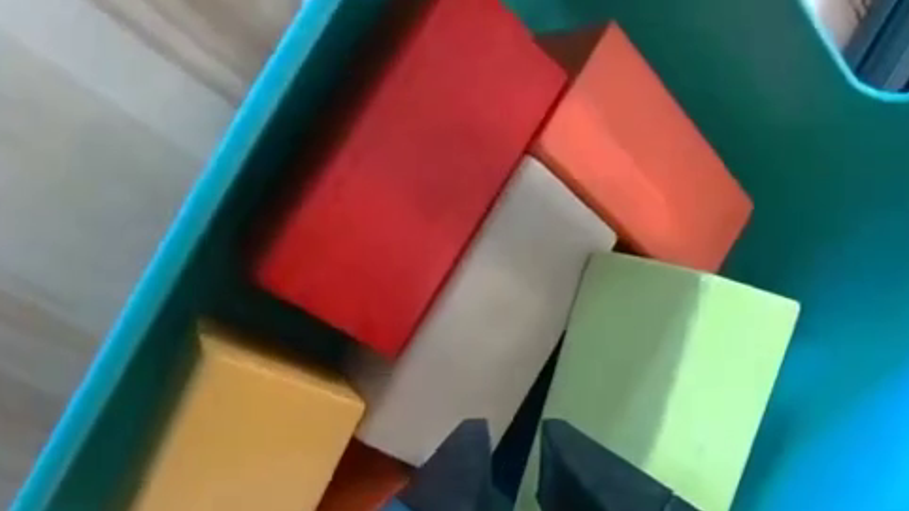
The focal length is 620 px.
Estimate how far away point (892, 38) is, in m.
0.188
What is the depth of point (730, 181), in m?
0.139
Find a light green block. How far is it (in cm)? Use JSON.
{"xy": [676, 334], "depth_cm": 10.9}
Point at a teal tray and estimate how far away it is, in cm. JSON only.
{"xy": [898, 183], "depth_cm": 12.3}
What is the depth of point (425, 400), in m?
0.117
